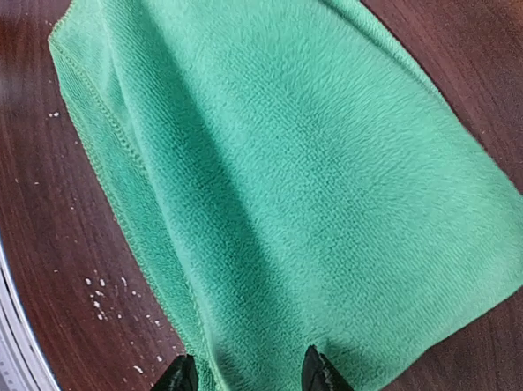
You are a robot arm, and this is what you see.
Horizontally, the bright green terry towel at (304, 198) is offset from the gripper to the right.
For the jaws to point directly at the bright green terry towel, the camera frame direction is up.
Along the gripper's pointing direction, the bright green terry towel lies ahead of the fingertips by 4 cm.
